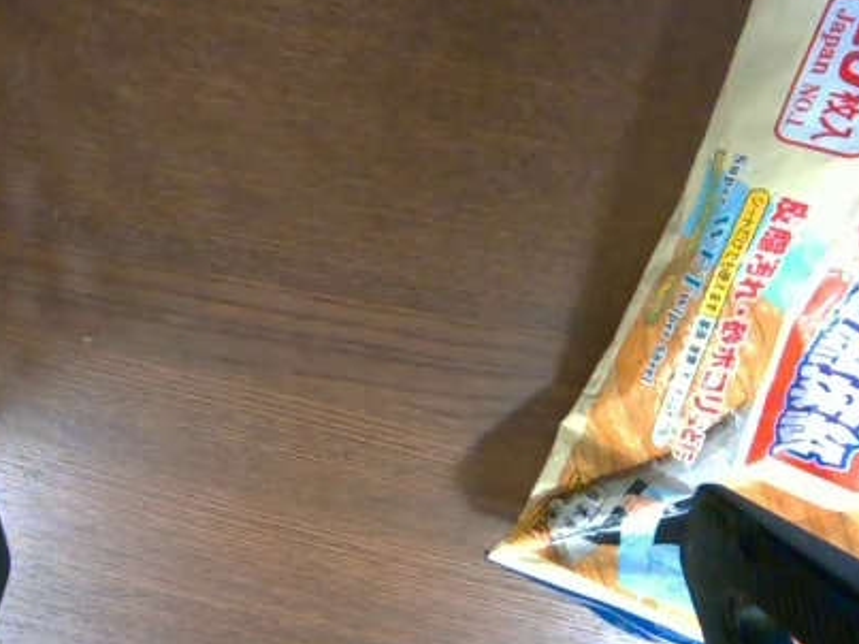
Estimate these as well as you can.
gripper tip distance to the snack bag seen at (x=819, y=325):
6.4 inches.
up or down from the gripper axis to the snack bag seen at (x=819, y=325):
Down.
